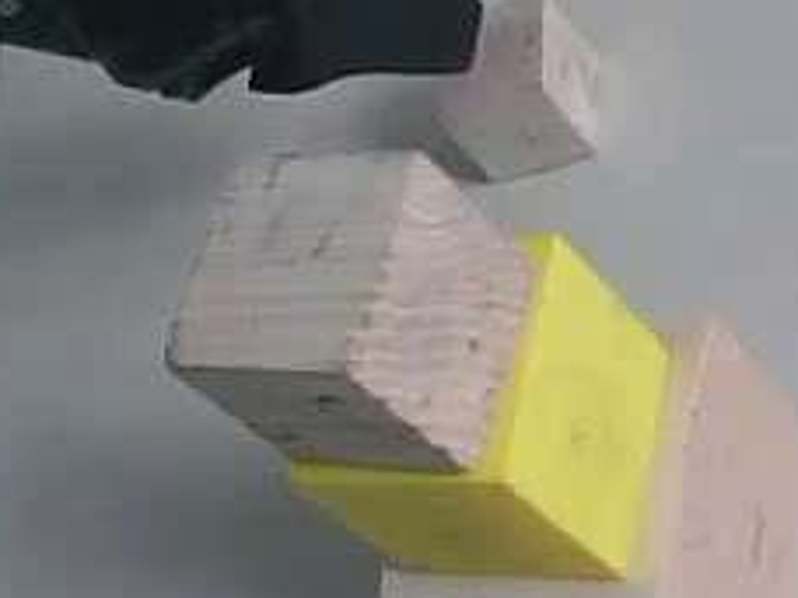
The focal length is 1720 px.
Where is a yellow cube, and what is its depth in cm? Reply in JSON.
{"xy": [547, 505], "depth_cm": 37.0}
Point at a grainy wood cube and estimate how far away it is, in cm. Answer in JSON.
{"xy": [355, 309], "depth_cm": 32.7}
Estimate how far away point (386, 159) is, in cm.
33.8
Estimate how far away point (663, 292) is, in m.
0.530
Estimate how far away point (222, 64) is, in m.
0.490
